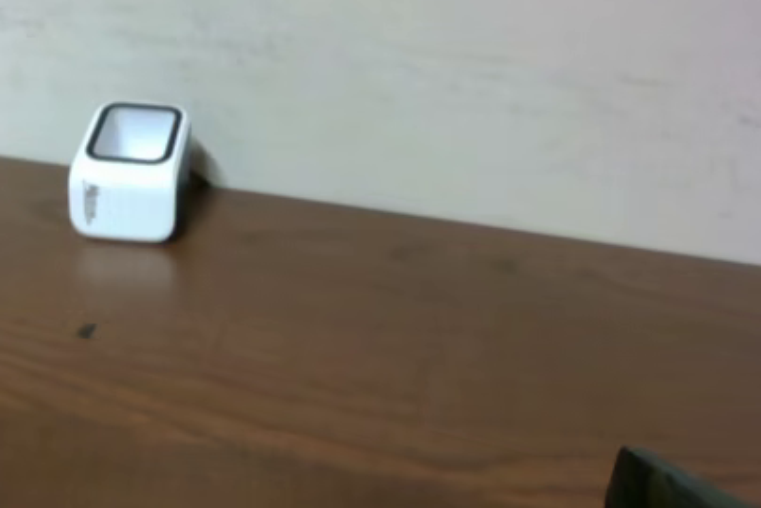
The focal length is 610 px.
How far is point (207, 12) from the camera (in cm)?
54.7
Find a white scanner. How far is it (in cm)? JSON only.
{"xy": [128, 179], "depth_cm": 48.2}
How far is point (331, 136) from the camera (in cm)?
58.0
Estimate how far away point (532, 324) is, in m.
0.45
